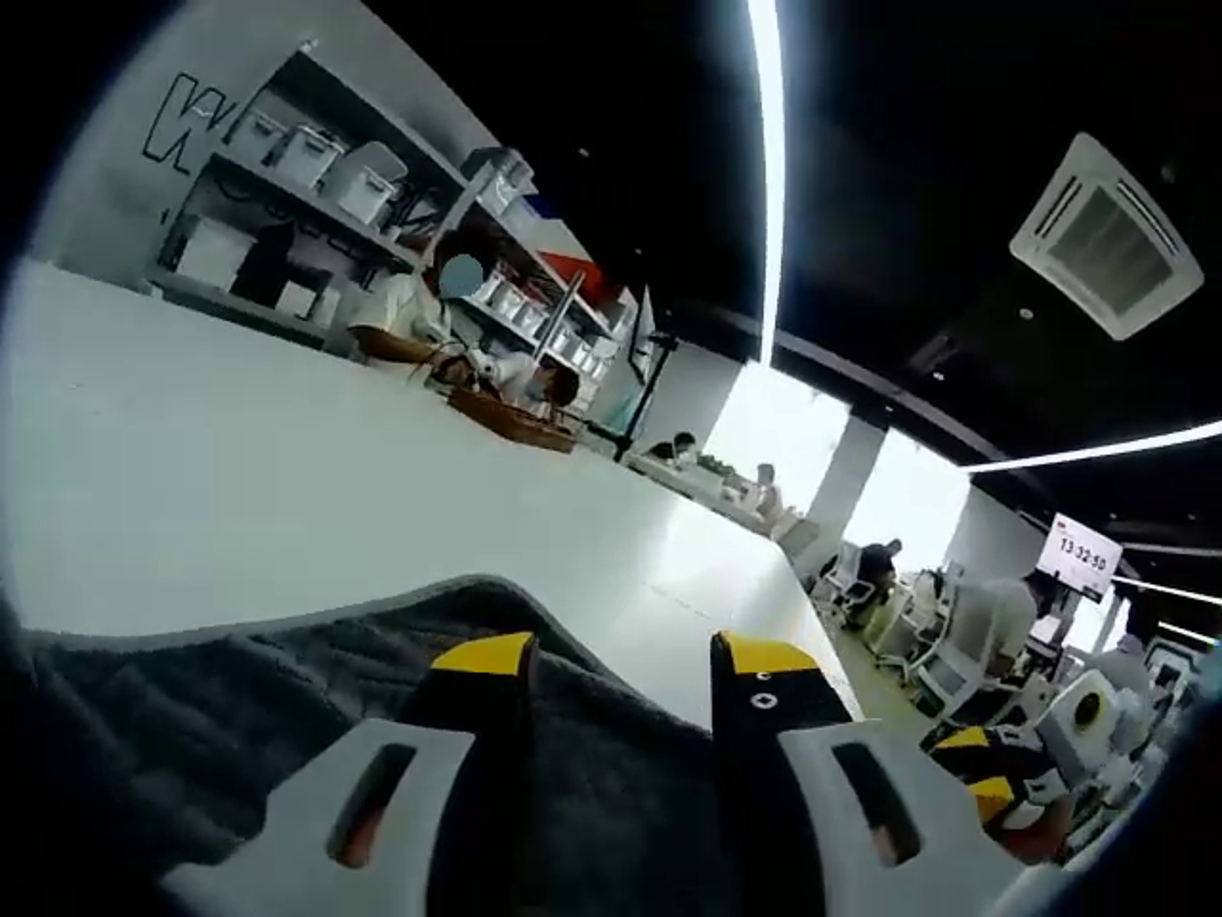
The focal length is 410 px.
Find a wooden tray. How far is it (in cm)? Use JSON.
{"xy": [503, 419], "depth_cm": 95.6}
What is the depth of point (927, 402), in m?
3.989
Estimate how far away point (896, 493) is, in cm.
485.9
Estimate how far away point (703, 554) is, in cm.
69.9
